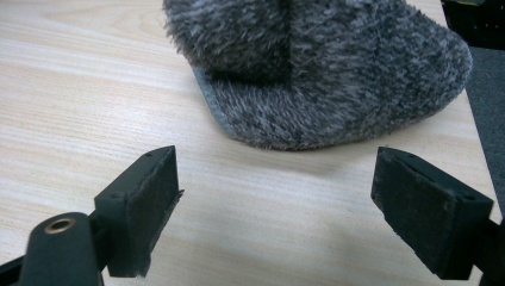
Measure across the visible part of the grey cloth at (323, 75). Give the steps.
Actual size ≈ 13.1 cm
Opposite edges: (195, 75), (467, 75)
Size in pixels = 467 - 195 = 272 px
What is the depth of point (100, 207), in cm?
6.0
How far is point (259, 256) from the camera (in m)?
0.11
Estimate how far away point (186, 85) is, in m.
0.16
